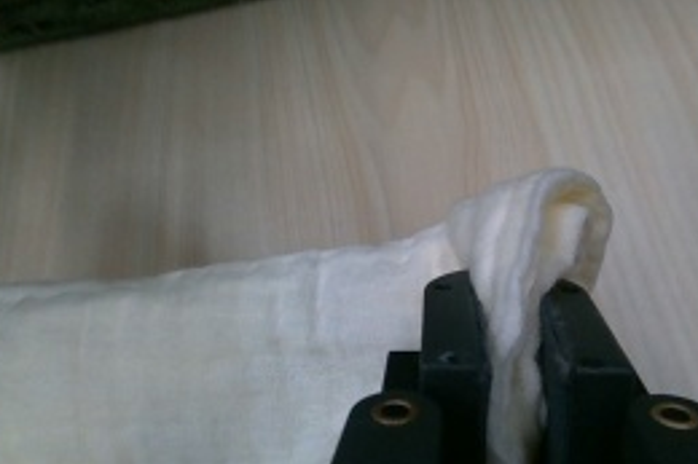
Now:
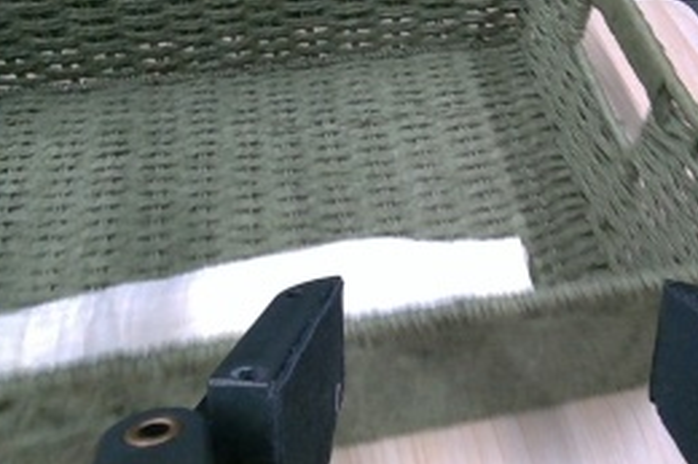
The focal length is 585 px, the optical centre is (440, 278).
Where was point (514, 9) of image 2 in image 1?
out of view
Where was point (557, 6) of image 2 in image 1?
out of view
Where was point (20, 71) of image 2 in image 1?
out of view
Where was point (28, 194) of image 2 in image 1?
out of view
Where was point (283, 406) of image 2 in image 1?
on the gripper
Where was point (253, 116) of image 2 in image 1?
out of view
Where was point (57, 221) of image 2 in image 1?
out of view
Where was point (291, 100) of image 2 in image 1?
out of view
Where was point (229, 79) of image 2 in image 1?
out of view
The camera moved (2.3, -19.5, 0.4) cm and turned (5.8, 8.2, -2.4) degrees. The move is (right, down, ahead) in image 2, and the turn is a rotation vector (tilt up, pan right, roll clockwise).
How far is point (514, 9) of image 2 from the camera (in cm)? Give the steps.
Same point in image 1: out of view, so can't triangulate
Depth ≈ 38.0 cm
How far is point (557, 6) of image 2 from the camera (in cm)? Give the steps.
Same point in image 1: out of view, so can't triangulate
Depth ≈ 32.2 cm
